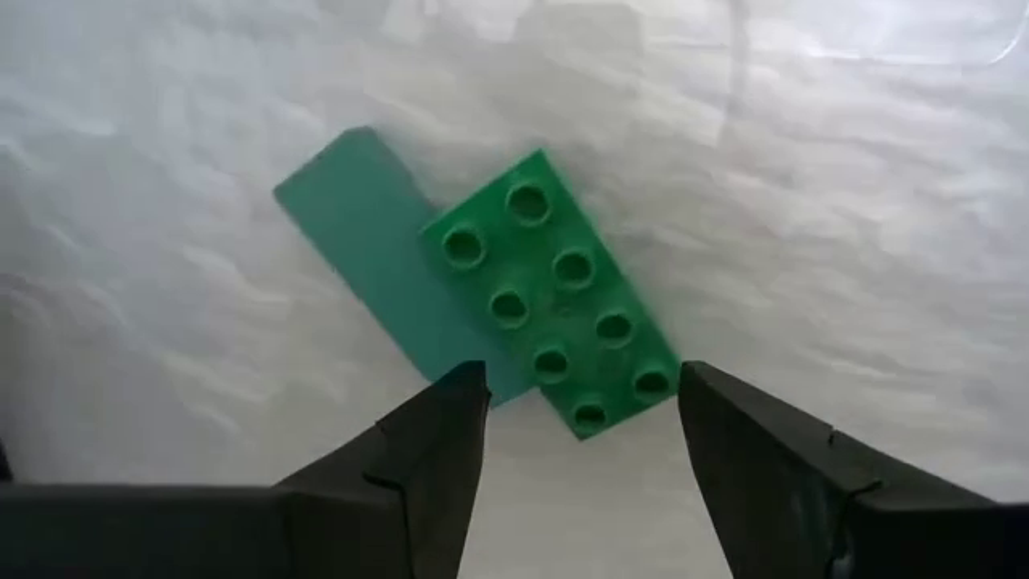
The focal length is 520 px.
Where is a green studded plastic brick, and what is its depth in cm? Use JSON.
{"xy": [516, 248], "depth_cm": 10.9}
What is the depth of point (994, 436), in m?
0.146
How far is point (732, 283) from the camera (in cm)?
13.5
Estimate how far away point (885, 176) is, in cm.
12.1
